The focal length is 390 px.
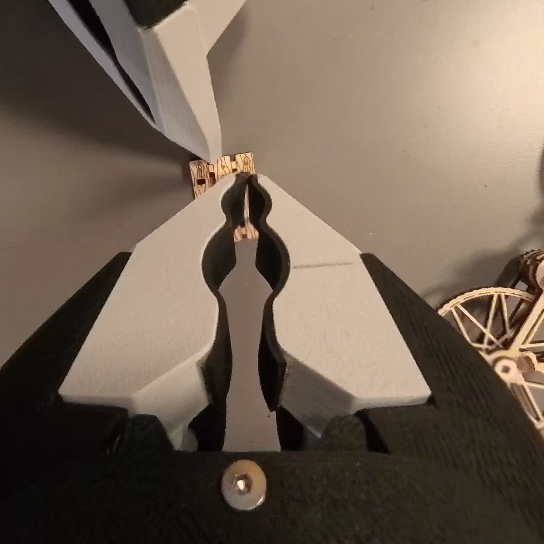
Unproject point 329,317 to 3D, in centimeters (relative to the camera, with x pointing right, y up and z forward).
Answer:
(1.1, -0.8, 8.2)

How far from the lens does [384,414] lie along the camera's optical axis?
6.8cm

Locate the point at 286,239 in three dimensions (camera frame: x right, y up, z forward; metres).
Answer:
(0.003, 0.010, 0.101)

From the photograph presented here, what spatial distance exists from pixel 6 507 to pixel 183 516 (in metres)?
0.022

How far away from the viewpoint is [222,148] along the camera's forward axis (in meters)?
0.146

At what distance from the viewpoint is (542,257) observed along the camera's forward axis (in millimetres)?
171

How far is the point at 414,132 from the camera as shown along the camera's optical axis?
15.7 centimetres

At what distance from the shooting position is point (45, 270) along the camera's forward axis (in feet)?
0.503

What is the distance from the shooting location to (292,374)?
7.3cm

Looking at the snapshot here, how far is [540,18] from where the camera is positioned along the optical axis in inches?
5.80

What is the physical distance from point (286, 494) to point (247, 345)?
0.129 meters

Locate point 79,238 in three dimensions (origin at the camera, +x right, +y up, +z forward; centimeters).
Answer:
(-7.8, 1.5, 15.1)

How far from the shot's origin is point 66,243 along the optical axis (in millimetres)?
151

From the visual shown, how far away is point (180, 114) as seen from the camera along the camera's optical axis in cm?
11.0

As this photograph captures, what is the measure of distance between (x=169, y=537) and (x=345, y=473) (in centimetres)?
2.3
